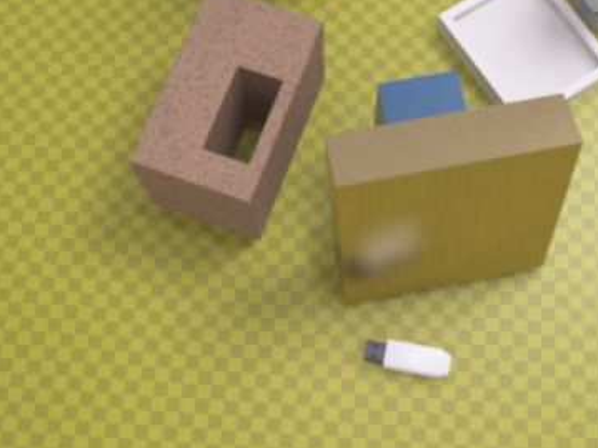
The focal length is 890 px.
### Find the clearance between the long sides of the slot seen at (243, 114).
Roughly 28 mm.

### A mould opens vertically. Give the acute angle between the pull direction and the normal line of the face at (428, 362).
Roughly 1 deg.

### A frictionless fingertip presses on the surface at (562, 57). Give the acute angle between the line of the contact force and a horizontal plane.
Roughly 90 deg.

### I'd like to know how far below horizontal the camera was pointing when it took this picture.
Roughly 72 deg.

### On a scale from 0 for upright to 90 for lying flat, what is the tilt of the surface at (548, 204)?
Roughly 14 deg.

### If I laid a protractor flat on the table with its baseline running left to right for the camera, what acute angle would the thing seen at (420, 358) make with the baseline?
Roughly 12 deg.

